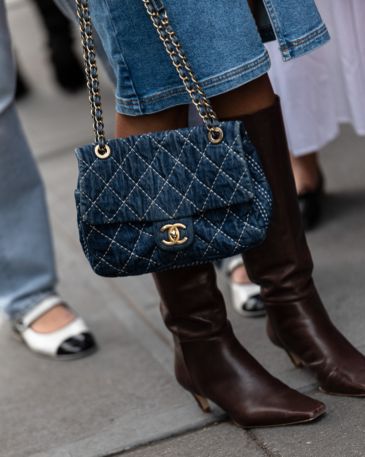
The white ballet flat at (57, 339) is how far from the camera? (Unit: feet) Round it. 6 ft
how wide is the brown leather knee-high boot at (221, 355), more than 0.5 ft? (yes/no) No
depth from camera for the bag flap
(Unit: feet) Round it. 4 ft
